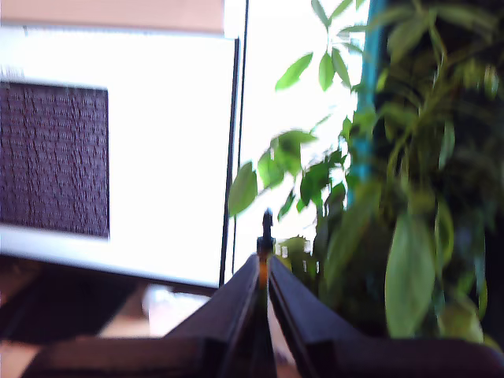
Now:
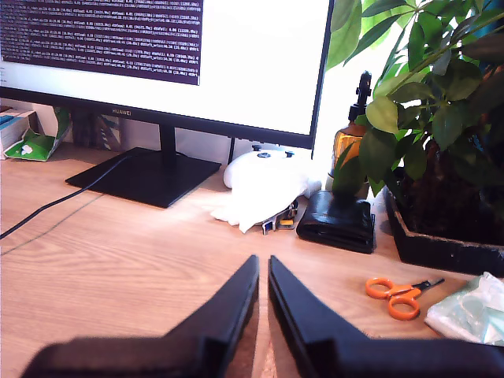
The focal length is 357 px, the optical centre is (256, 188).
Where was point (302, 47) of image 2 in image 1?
[205, 215]
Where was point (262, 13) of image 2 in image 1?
[168, 187]
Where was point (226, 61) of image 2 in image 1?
[137, 221]
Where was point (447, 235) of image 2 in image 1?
hidden
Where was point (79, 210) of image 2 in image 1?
out of view
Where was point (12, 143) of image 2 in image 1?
out of view
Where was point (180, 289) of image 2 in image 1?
out of view
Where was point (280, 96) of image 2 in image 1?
[189, 253]
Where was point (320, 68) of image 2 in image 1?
[223, 232]
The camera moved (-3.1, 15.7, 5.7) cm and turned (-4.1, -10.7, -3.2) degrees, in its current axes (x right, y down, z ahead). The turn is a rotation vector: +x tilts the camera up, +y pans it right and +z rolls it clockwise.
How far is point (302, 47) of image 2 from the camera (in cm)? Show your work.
Same point in image 1: (205, 215)
Lens distortion: small
Corrected for the turn = (205, 215) rotated by (4.1, 10.7, 3.2) degrees = (271, 188)
Shift in y = 188 - 47 = 141 px
Pixels from centre = 188 - 188 = 0 px
Depth = (focal length * move down - pixels from centre * move ahead) / shift = (357 * 15.7 - 0 * 5.7) / 141 = (5604.9 - 0) / 141 = 5604.9 / 141 = 39.8 cm
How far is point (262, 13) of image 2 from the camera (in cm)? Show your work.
Same point in image 1: (168, 187)
Lens distortion: small
Corrected for the turn = (168, 187) rotated by (4.1, 10.7, 3.2) degrees = (237, 159)
Shift in y = 159 - 13 = 146 px
Pixels from centre = 159 - 188 = -29 px
Depth = (focal length * move down - pixels from centre * move ahead) / shift = (357 * 15.7 - (-29) * 5.7) / 146 = (5604.9 - (-165.3)) / 146 = 5770.2 / 146 = 39.5 cm
